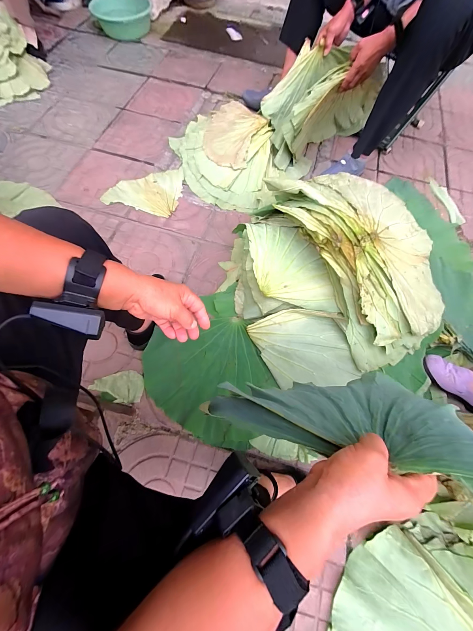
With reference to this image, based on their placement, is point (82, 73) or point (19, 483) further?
point (82, 73)

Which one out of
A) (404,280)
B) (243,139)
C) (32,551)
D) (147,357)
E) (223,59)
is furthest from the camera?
(223,59)

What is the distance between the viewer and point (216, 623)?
0.17m

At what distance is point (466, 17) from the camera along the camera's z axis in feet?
1.99

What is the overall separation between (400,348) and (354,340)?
5.04 inches

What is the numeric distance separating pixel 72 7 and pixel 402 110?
78.44 inches

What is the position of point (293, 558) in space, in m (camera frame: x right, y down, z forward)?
(0.043, 0.185, 0.189)

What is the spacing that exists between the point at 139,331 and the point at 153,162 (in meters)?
0.77

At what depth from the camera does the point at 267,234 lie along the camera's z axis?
2.230ft

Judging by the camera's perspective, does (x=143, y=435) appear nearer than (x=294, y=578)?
No

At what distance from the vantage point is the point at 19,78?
112.5 centimetres

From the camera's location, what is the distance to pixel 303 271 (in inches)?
25.87

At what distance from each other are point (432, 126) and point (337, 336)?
130.8cm

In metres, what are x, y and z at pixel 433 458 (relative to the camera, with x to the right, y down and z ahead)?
(0.184, 0.133, 0.231)

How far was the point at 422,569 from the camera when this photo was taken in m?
0.51

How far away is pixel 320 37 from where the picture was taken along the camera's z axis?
0.91 m

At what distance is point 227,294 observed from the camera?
79.0 centimetres

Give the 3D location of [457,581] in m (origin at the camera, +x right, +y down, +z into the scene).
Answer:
(0.449, 0.541, 0.505)

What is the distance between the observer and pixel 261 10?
1.59 m

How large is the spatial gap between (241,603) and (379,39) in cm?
132.4

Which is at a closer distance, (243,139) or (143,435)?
(143,435)

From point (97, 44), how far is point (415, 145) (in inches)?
70.30

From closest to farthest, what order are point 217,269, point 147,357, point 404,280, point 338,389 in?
1. point 338,389
2. point 404,280
3. point 147,357
4. point 217,269
